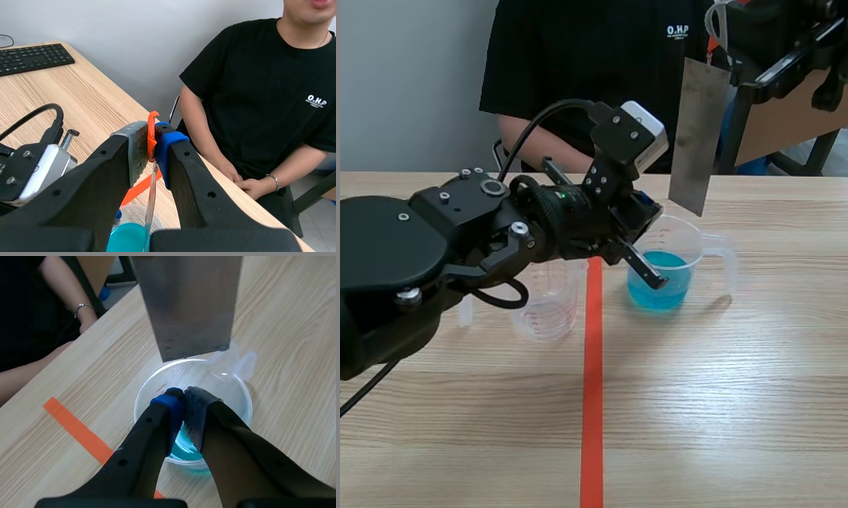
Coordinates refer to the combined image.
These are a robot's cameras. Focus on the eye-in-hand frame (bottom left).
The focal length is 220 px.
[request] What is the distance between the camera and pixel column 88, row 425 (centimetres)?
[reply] 28.3 cm
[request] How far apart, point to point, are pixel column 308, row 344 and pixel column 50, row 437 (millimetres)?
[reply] 365 mm
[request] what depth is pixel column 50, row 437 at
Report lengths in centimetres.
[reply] 28.4 cm
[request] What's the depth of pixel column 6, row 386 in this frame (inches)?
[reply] 17.8 in
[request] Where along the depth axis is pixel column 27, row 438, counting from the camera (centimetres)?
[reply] 29.0 cm
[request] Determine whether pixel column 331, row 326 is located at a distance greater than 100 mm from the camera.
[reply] Yes
